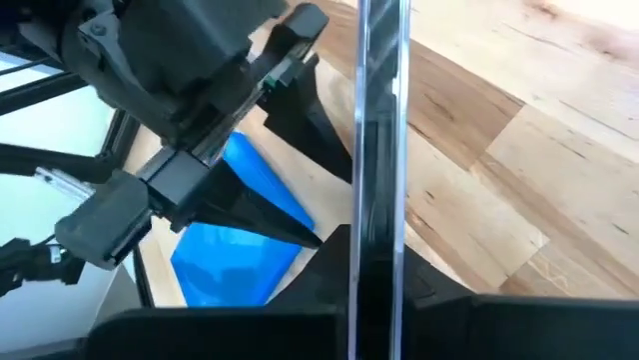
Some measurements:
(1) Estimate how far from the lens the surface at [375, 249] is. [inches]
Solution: about 3 inches
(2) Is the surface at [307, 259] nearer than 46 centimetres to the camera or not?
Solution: yes
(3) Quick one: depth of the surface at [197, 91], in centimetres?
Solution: about 14 centimetres
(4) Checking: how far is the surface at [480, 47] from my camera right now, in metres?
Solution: about 0.18 metres
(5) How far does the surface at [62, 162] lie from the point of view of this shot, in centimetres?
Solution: about 49 centimetres
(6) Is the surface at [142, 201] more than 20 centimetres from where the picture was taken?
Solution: no
